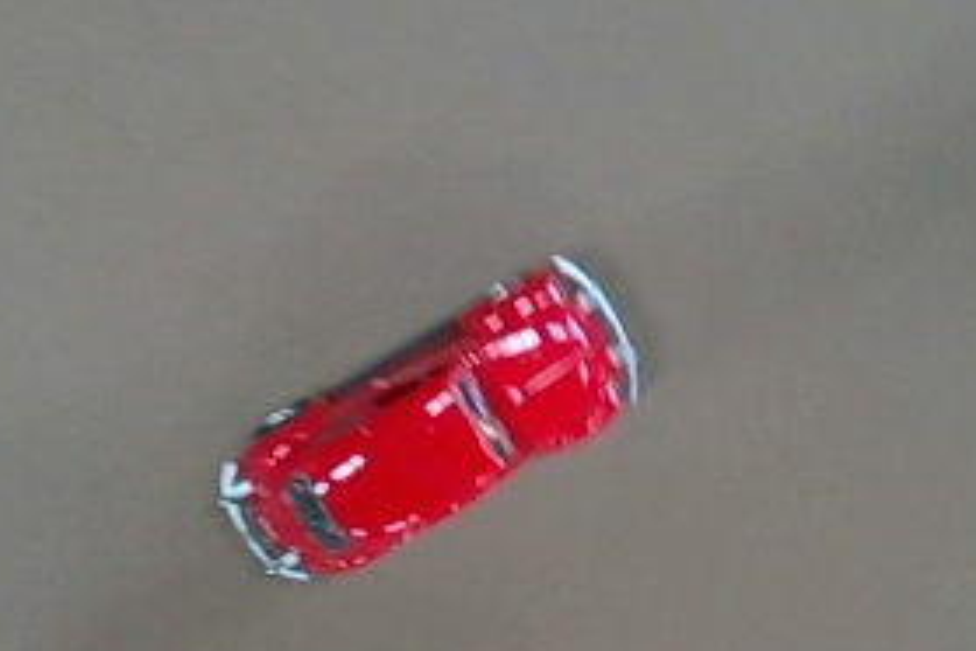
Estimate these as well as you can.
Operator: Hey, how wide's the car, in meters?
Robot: 0.044 meters
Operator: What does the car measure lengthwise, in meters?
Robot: 0.121 meters
